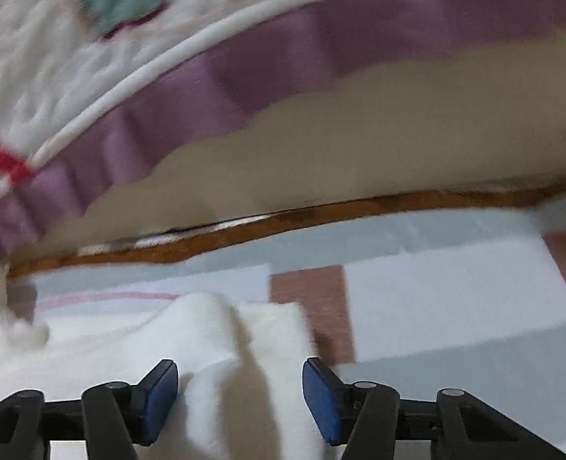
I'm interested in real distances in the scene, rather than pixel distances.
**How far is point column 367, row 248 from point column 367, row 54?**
4.8 inches

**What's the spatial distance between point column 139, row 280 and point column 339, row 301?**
6.0 inches

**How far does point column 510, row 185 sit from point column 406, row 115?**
4.2 inches

